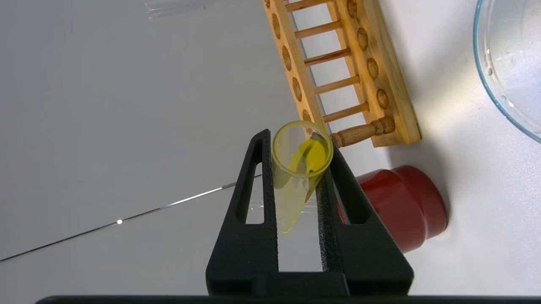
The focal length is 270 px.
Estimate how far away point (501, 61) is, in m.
0.15
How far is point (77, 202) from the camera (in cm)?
39.9
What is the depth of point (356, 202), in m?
0.09
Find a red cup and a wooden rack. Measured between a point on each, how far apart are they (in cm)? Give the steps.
Red cup: at (400, 190), depth ≈ 23.4 cm
Wooden rack: at (367, 52), depth ≈ 24.8 cm
Offset across the image ≈ 12.7 cm
Depth offset = 24.8 − 23.4 = 1.4 cm
Straight-line distance = √(offset across the image² + depth offset²) = √(12.7² + 1.4²) = 12.8 cm
